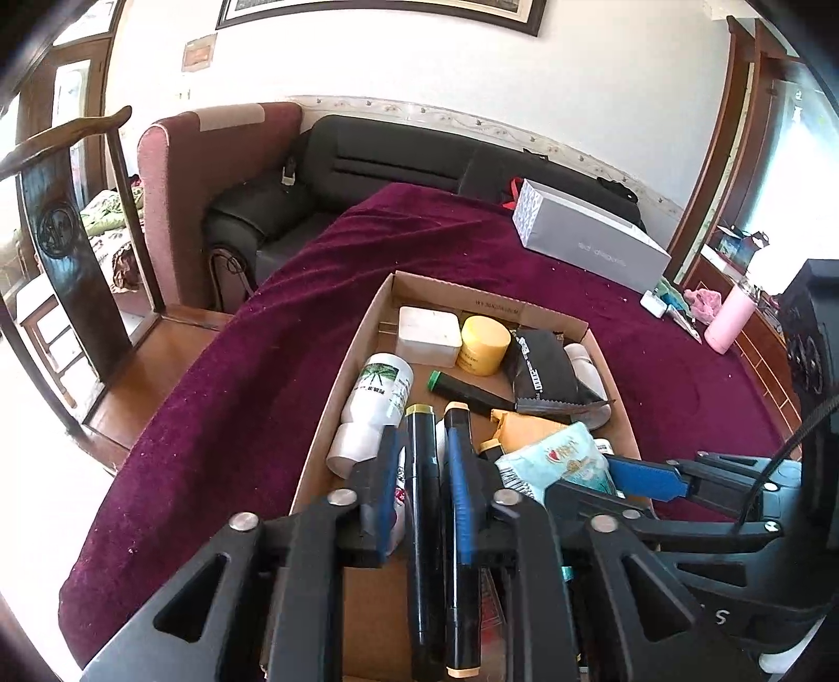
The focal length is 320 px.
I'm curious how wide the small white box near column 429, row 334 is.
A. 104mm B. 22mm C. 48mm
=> C
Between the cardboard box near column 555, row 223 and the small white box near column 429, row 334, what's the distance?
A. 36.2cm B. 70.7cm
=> A
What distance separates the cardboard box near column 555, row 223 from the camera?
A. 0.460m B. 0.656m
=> A
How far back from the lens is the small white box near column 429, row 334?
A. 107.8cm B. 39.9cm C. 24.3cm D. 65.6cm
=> C
